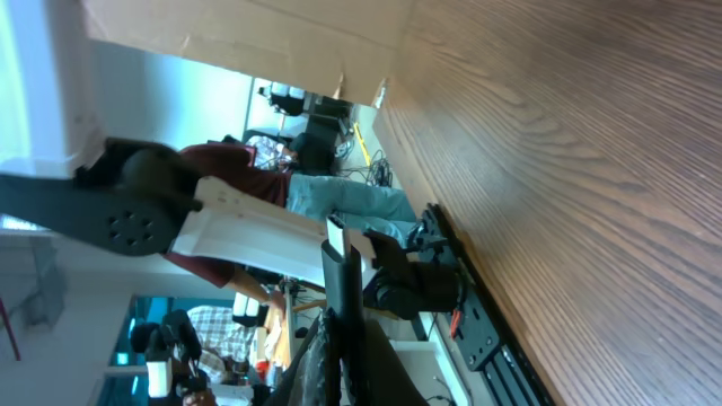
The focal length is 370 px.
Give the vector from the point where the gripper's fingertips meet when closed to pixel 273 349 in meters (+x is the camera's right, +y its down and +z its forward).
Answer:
(-0.393, 0.657, 1.612)

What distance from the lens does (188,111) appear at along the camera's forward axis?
344.8 centimetres

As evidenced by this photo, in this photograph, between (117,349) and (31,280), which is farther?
(117,349)

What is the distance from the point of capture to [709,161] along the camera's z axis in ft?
0.854

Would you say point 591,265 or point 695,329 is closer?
point 695,329

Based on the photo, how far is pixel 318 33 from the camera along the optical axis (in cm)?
78.0

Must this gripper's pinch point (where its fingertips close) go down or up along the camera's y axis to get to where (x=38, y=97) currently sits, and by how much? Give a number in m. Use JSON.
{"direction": "up", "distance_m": 0.101}

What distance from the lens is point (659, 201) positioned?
0.286m

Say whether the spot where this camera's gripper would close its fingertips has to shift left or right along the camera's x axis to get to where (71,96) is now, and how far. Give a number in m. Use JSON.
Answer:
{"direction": "left", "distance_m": 0.189}

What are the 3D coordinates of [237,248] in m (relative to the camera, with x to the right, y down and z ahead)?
(-0.109, 0.043, 0.333)

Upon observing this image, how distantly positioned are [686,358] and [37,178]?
0.472 metres

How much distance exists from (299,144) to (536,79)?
3319 millimetres

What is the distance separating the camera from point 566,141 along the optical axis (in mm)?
375

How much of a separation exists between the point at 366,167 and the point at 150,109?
207.0cm

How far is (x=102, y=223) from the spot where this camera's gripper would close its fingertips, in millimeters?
261

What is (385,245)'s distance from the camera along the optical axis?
42.1 cm

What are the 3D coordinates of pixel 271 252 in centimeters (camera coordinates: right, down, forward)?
(-8.2, 4.8, 34.9)

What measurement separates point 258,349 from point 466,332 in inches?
67.60

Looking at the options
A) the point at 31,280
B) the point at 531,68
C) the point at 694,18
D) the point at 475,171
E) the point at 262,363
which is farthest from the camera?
the point at 31,280

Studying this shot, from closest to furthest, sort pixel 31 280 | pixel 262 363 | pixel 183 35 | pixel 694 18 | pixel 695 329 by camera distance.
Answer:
pixel 695 329 → pixel 694 18 → pixel 183 35 → pixel 262 363 → pixel 31 280

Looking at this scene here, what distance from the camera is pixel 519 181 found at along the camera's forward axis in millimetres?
429

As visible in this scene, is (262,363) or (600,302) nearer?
(600,302)

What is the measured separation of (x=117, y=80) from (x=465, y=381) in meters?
3.574

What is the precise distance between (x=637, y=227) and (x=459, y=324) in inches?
9.13

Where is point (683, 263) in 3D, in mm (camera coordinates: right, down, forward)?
(239, 46, 266)

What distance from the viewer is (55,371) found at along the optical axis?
10.631ft

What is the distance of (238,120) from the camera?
141.00 inches
